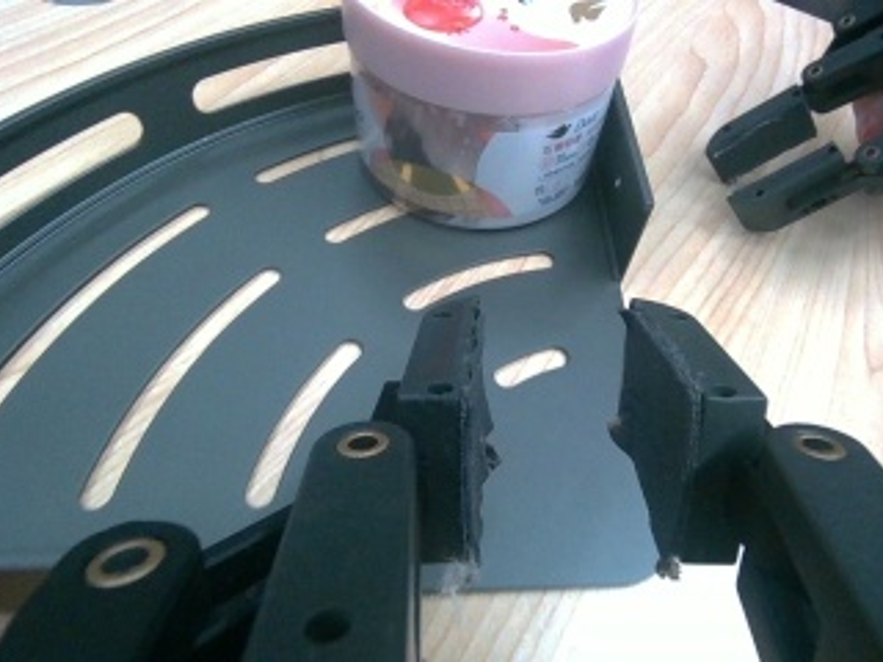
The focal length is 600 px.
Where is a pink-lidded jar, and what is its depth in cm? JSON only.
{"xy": [484, 75], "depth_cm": 16.8}
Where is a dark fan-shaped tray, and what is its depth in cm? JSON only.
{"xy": [6, 517], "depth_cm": 14.9}
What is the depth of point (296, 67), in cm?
26.7
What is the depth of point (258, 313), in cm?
19.2
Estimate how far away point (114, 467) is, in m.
0.16
